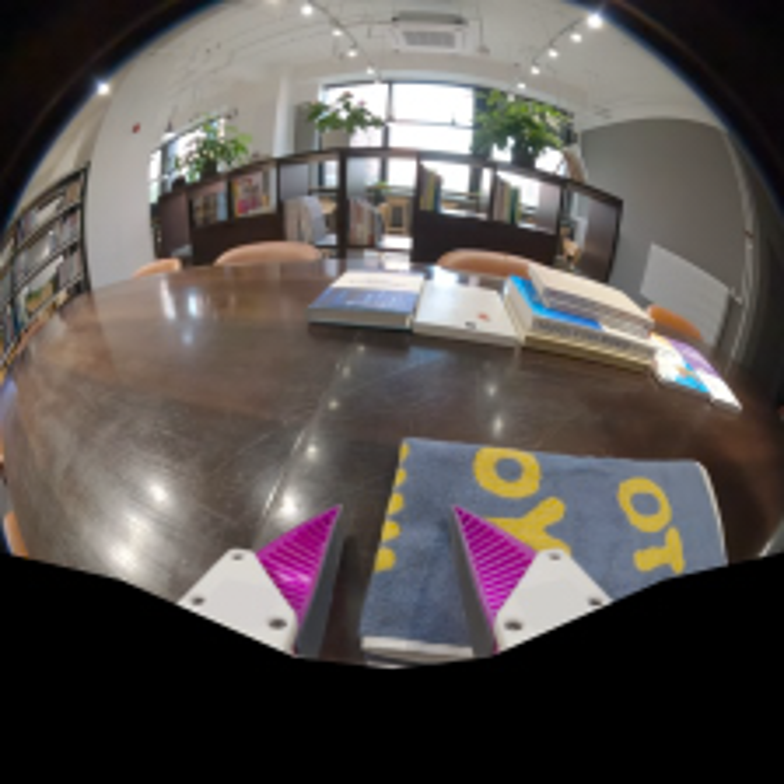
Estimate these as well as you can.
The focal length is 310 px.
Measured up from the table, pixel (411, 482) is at 2.2 cm.
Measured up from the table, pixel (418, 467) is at 2.1 cm.
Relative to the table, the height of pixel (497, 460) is 2.0 cm.
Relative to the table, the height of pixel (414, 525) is 2.2 cm.
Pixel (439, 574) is 2.2 cm above the table.
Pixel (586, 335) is 3.5 cm above the table.
